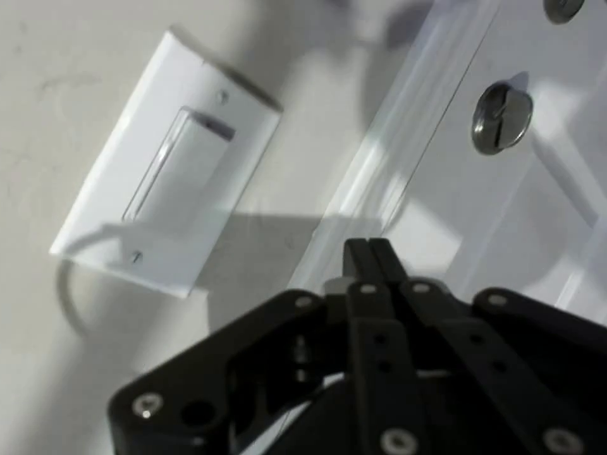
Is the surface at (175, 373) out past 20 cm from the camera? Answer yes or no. No.
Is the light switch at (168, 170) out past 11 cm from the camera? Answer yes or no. Yes.
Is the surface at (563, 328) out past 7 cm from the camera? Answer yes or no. Yes.
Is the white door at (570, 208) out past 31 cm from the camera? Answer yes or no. Yes.
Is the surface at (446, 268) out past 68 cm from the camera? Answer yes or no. No.
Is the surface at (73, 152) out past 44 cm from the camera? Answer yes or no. No.
